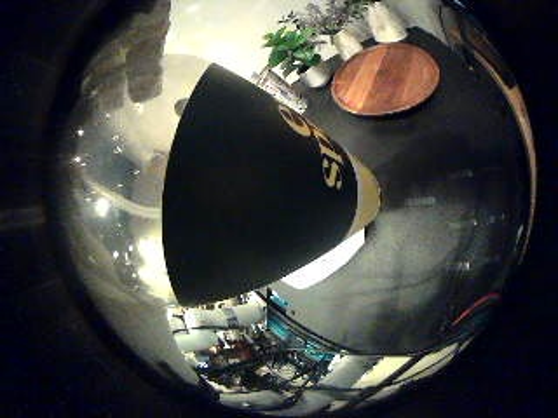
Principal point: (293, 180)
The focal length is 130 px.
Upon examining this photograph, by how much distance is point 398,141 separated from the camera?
0.193 m

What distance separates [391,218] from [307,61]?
388 millimetres

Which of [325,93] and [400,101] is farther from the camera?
[325,93]

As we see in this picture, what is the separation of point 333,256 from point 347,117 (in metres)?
0.296

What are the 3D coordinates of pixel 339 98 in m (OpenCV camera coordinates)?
(0.098, -0.183, 0.270)

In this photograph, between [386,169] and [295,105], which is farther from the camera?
[295,105]

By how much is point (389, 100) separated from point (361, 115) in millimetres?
80

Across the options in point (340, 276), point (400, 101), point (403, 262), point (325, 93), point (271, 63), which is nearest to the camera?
point (403, 262)

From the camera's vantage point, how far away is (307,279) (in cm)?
20.4

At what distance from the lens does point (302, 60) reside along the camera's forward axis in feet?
0.867

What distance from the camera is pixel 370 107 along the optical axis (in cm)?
21.0

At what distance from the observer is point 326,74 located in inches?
13.12

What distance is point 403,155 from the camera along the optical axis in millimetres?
182

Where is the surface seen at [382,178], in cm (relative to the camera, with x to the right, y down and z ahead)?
(14.8, 0.3, 20.2)

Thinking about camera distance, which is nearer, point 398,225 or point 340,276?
point 398,225

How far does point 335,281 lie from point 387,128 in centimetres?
31.2

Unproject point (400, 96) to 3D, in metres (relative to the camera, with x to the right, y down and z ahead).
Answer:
(0.184, -0.143, 0.168)

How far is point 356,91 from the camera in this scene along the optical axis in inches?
9.48

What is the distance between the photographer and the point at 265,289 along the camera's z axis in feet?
1.047

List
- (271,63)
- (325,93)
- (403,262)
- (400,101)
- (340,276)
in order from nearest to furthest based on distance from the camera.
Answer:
(403,262) → (400,101) → (340,276) → (271,63) → (325,93)

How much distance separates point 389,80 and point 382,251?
318 mm

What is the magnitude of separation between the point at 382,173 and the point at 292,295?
348 mm

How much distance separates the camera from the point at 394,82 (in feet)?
0.583
